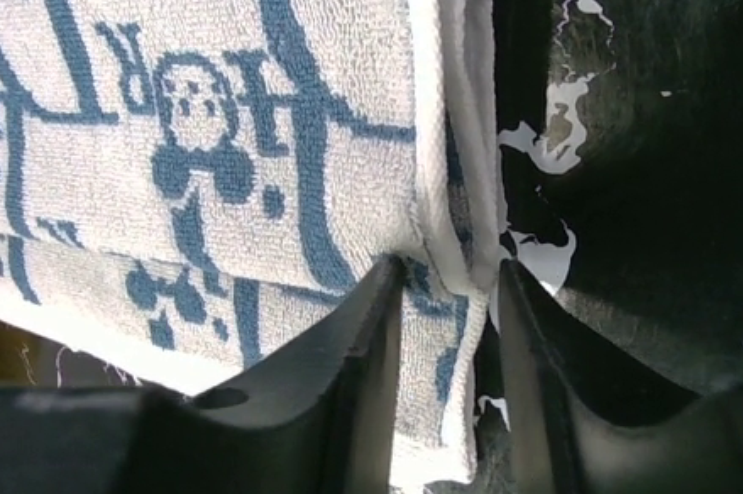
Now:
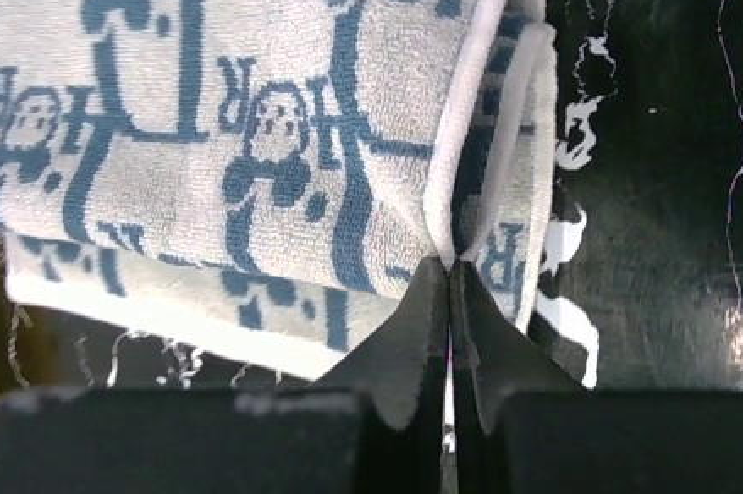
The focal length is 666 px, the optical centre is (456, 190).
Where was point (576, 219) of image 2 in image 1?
[562, 240]
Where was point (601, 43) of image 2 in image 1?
out of view
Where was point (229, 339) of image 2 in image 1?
[157, 367]
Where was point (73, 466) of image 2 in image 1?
on the gripper
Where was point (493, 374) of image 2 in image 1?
on the gripper
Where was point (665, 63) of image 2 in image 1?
[685, 23]
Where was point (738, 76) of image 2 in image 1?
out of view
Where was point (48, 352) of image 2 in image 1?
out of view
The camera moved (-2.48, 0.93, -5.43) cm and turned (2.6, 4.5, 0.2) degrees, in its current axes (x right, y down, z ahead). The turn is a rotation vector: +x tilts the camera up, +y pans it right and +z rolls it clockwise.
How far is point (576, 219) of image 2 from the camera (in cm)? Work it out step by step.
Match in image 1: (562, 240)
Lens distortion: small
With the camera's turn undone = (562, 240) rotated by (-2.6, -4.5, -0.2) degrees = (509, 270)
Parallax in x = 509 - 576 = -67 px
Pixels from centre = 509 - 456 = 53 px
Depth = (focal length × move right - pixels from centre × move ahead) / parallax = (666 × (-2.48) - 53 × (-5.43)) / (-67) = (-1651.68 - (-287.79)) / (-67) = -1363.89 / (-67) = 20.4 cm
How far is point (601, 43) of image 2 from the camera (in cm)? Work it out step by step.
Match in image 1: out of view, so can't triangulate
Depth ≈ 19.0 cm
